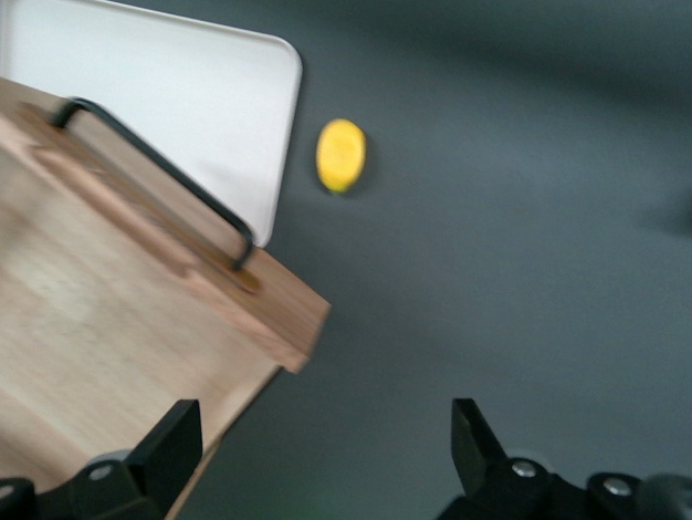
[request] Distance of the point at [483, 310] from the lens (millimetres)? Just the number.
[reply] 567
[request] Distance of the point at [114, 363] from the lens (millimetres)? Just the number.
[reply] 366
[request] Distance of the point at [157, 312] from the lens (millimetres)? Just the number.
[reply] 351
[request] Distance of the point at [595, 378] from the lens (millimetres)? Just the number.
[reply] 575
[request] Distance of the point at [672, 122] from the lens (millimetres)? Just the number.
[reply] 506
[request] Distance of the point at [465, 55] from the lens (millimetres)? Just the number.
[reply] 508
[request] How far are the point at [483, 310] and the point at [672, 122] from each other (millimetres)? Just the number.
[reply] 320
